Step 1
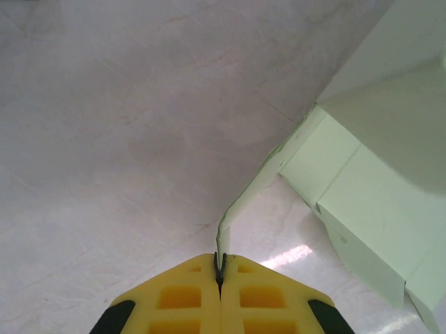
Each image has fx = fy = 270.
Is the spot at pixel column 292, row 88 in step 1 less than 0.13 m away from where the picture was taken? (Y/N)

N

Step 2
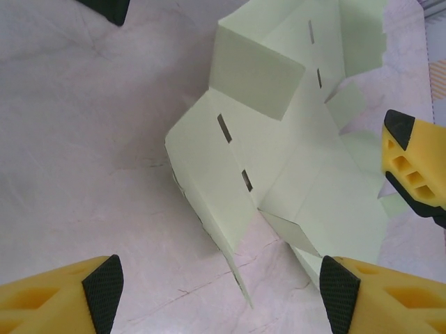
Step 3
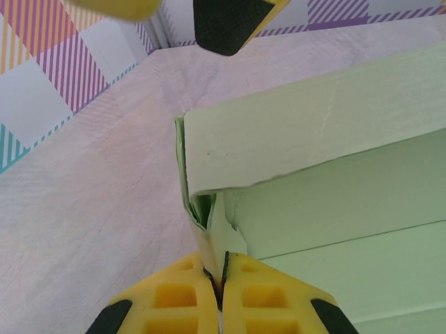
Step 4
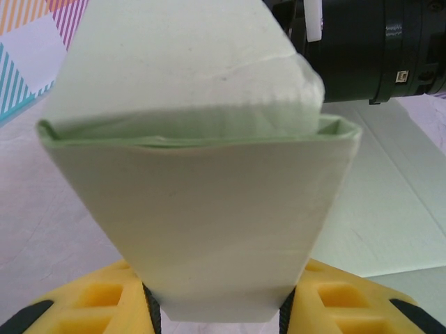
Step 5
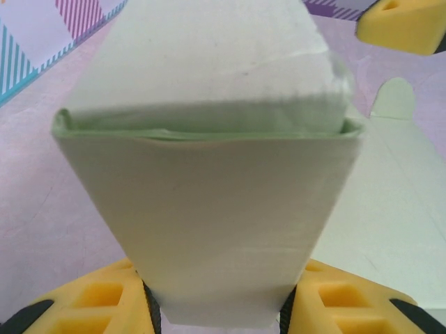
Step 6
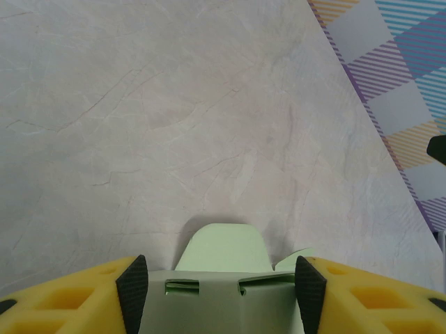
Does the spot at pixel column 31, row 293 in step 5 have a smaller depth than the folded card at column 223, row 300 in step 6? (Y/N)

N

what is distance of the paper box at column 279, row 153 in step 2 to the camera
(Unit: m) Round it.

0.23 m

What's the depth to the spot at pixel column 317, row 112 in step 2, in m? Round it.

0.27 m

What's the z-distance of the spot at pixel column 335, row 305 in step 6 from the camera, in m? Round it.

0.06 m

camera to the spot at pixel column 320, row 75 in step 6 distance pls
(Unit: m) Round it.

0.42 m

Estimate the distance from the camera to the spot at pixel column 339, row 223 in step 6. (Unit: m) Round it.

0.33 m

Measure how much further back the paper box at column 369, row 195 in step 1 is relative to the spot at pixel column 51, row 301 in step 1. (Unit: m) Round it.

0.04 m

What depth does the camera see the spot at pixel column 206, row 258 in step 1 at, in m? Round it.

0.09 m

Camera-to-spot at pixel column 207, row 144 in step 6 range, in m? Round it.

0.23 m

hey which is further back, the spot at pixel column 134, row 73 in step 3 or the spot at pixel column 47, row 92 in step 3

The spot at pixel column 134, row 73 in step 3

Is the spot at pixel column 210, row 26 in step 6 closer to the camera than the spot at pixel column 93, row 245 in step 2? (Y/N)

N

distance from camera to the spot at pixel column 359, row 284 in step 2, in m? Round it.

0.07 m

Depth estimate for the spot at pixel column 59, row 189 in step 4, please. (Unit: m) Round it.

0.30 m

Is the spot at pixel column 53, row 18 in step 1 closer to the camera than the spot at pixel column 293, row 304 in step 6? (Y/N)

N

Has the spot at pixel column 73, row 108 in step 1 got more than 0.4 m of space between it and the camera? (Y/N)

N

